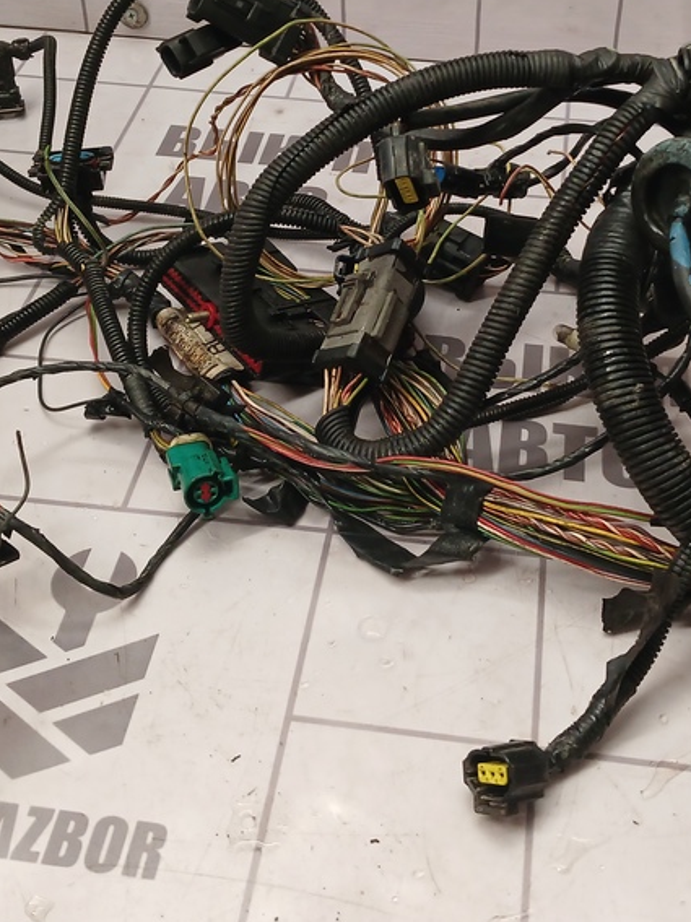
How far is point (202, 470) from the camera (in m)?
0.584
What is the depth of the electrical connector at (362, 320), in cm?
66.8
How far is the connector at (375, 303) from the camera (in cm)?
66.8
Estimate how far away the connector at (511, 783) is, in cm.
48.6
